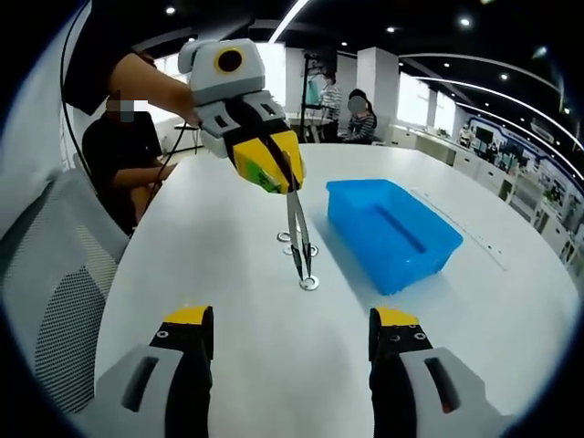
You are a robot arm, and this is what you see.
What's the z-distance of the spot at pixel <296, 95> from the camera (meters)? 3.596 meters
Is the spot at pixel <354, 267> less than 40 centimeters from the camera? yes
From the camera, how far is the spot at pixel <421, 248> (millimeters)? 220 millimeters
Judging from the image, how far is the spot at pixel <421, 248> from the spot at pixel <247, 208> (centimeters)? 26.6 centimeters
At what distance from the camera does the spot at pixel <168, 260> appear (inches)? 7.8 inches
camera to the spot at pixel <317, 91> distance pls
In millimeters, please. 1507 millimeters
